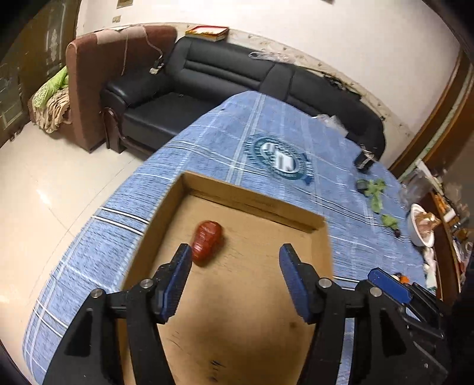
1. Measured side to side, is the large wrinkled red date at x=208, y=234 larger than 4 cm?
No
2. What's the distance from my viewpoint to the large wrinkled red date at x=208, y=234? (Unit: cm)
The large wrinkled red date at x=208, y=234 sits about 18 cm away.
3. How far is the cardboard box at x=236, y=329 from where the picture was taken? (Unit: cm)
Maybe 15 cm.
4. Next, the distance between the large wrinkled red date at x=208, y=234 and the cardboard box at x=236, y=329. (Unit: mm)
I get 105 mm.
